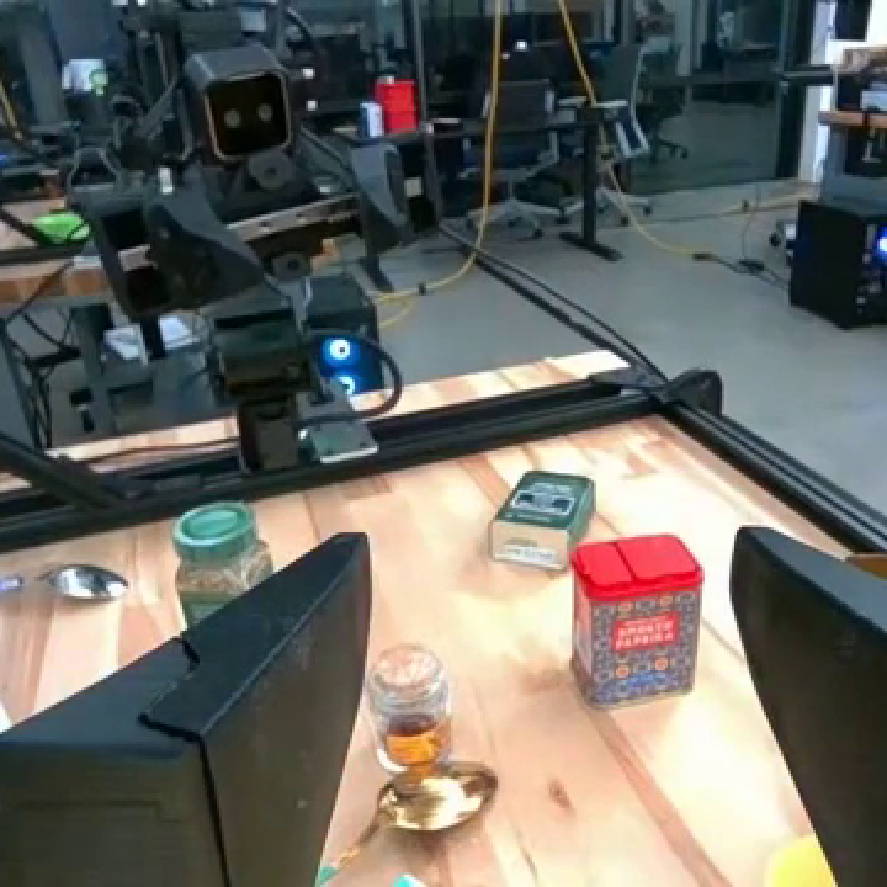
Measured across, the red box at pixel (636,575) comes to 2.6 inches.
